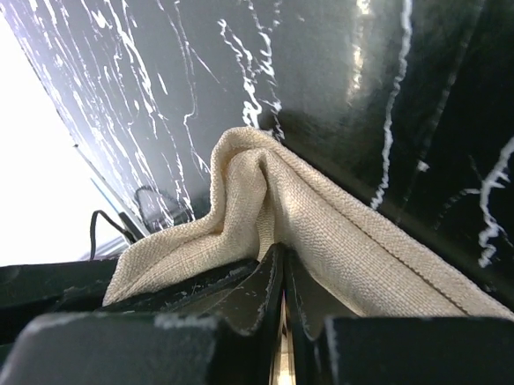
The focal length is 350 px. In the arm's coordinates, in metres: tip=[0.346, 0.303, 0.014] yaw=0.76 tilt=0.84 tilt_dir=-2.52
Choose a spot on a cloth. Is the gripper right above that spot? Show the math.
Cloth: pixel (269, 196)
Where the gripper would land: (290, 246)
Offset right in the picture ≈ -0.004 m
Offset up in the picture ≈ 0.032 m
Picture right, in the arm's axes = (cos(yaw), sin(yaw)) = (cos(0.76), sin(0.76)) = (0.725, 0.689)
Picture up, in the arm's axes = (-sin(yaw), cos(yaw)) = (-0.689, 0.725)
Move = offset right * picture right + offset up * picture up = -0.004 * (0.725, 0.689) + 0.032 * (-0.689, 0.725) = (-0.025, 0.020) m
Target = tip + move = (0.346, 0.303) + (-0.025, 0.020) = (0.321, 0.323) m
Length of the move = sqrt((-0.025)^2 + 0.020^2) = 0.032 m
Lined up (within 0.02 m)? 0.032 >= 0.02, so no
